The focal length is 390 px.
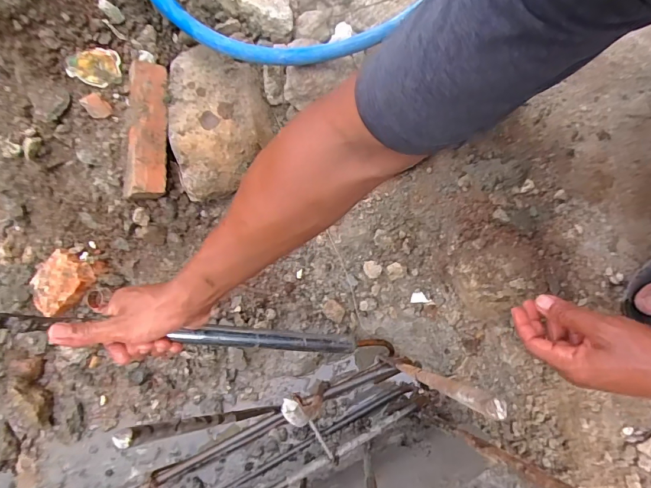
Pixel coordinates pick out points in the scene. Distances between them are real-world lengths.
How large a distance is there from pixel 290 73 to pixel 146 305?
1.240 ft

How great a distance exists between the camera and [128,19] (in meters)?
0.55

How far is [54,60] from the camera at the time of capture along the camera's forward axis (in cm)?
53.6

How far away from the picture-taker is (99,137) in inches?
22.67

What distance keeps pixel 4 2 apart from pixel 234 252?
488 millimetres

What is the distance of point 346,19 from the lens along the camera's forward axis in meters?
0.65

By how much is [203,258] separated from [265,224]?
0.08 meters

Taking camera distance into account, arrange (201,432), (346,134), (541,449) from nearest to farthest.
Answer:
(346,134)
(541,449)
(201,432)

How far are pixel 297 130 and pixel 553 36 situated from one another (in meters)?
0.18

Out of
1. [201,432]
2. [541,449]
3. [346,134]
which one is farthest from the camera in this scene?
[201,432]

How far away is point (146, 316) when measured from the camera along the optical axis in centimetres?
39.7

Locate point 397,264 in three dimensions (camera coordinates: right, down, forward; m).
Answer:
(0.109, 0.031, 0.592)

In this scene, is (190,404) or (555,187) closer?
(555,187)

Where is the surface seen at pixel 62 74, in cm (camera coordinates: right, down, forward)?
(-37.0, -23.8, 54.5)

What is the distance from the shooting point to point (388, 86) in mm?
244

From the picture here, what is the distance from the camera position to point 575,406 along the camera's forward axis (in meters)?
0.48

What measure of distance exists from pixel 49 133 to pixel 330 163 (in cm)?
50.0

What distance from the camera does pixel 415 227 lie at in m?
0.59

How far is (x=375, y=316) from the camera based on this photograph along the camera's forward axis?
626 mm

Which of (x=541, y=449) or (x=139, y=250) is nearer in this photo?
(x=541, y=449)

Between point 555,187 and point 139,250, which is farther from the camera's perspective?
point 139,250

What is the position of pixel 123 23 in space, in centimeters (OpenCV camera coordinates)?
(-28.6, -31.3, 55.0)

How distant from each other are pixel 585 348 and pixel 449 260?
224 millimetres
